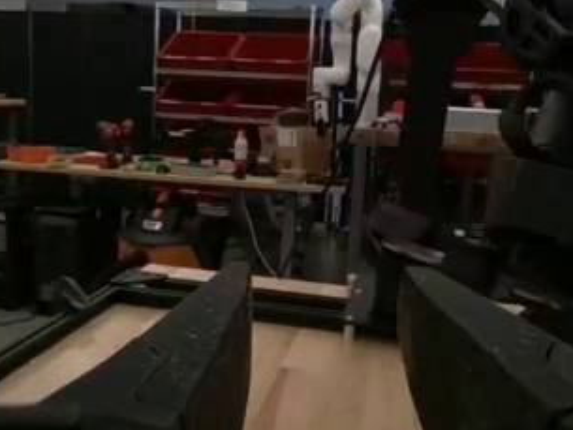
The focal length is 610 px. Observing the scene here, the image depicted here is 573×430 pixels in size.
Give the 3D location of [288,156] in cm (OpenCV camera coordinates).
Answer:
(0.9, -28.5, 294.3)

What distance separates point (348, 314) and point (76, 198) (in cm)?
269.2

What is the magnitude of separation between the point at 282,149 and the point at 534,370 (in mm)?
2891

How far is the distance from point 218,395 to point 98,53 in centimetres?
429.4

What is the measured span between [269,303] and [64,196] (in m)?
2.682

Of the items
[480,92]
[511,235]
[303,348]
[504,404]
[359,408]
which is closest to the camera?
[504,404]

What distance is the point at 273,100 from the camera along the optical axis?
3590mm

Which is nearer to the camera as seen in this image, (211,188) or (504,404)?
(504,404)

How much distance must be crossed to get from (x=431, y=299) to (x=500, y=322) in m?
0.011

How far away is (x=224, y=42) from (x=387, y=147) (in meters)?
1.510

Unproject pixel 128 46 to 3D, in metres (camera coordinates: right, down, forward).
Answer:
(-1.051, -1.128, 3.992)

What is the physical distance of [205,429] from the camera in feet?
0.225

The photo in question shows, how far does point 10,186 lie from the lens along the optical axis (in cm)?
335.5

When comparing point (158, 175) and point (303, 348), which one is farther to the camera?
point (158, 175)

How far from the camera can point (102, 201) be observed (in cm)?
312.5

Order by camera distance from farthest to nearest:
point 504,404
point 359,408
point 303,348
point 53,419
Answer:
1. point 303,348
2. point 359,408
3. point 504,404
4. point 53,419

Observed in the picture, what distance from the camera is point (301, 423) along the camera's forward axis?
0.543m

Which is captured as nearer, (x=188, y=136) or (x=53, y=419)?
(x=53, y=419)

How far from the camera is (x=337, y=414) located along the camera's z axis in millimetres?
561

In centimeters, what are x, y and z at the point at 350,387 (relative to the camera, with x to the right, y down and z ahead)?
(6.3, 17.1, 61.2)

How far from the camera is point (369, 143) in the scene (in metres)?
2.610

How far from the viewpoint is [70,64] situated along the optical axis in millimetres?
4058

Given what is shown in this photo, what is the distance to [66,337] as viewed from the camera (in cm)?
69.5
